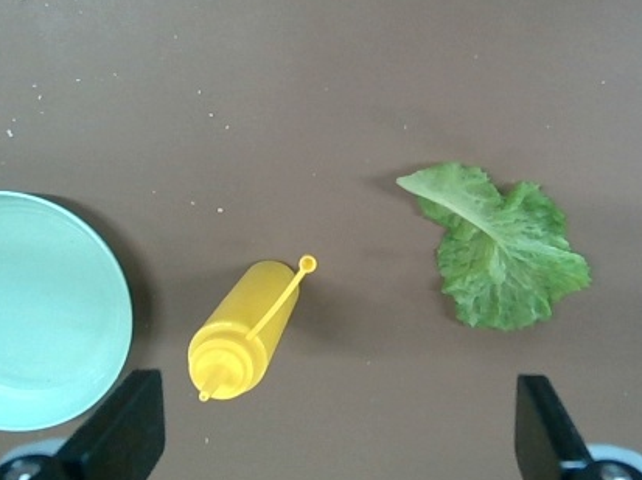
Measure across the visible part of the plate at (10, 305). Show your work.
Actual size ≈ 19.7 cm
Edges: (7, 191), (7, 429)
Size in the image = 429 - 191 = 238 px
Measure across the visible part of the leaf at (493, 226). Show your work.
Actual size ≈ 13.9 cm
Edges: (468, 167), (535, 322)
Size in the image = sqrt((535 - 468)^2 + (322 - 167)^2) = 169 px
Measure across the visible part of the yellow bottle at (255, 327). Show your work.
Actual size ≈ 4.4 cm
Edges: (216, 309), (278, 338)
Size in the image = sqrt((278 - 216)^2 + (338 - 309)^2) = 68 px
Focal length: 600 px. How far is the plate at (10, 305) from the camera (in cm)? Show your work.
Depth = focal length * actual size / size in the image = 600 * 19.7 / 238 = 49.7 cm
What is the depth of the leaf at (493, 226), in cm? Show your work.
Depth = focal length * actual size / size in the image = 600 * 13.9 / 169 = 49.3 cm
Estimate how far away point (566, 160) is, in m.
0.483
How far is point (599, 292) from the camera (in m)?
0.496
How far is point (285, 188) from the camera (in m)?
0.485
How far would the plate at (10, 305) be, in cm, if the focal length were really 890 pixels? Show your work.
Depth = focal length * actual size / size in the image = 890 * 19.7 / 238 = 73.7 cm
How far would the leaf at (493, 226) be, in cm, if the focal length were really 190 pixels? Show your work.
Depth = focal length * actual size / size in the image = 190 * 13.9 / 169 = 15.6 cm
